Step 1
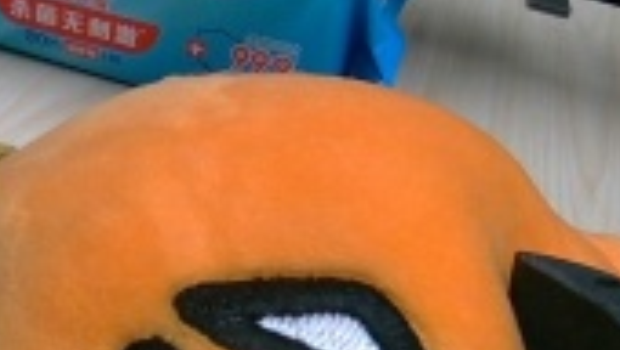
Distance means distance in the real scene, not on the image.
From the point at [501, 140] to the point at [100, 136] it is twenty-six centimetres.
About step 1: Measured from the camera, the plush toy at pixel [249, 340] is eight centimetres away.
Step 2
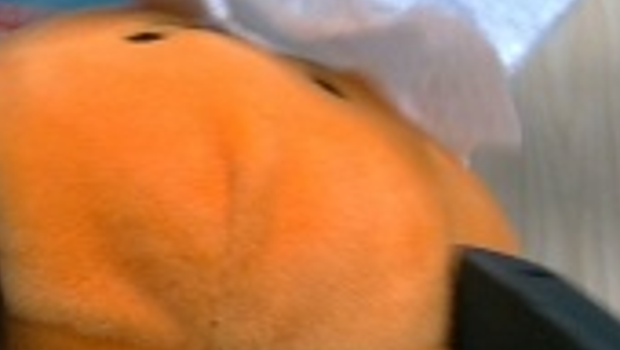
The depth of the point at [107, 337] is eight centimetres.
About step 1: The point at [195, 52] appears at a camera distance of twenty-seven centimetres.
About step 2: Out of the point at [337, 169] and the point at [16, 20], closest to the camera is the point at [337, 169].
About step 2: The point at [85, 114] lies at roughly nine centimetres from the camera.
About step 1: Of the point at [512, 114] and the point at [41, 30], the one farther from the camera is the point at [512, 114].
